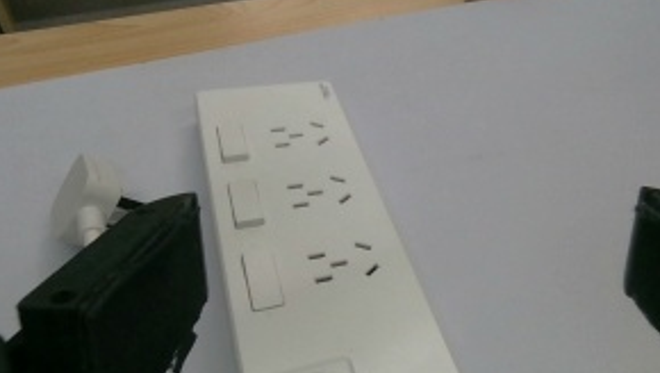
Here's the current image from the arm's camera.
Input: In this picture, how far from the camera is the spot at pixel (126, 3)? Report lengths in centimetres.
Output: around 152.7 centimetres
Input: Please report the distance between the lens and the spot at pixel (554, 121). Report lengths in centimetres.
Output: around 35.9 centimetres
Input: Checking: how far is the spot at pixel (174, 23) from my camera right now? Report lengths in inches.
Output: around 16.9 inches
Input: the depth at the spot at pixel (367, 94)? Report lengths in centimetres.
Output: around 35.8 centimetres
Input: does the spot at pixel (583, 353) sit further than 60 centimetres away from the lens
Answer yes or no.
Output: no
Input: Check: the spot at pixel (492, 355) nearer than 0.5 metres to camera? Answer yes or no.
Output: yes
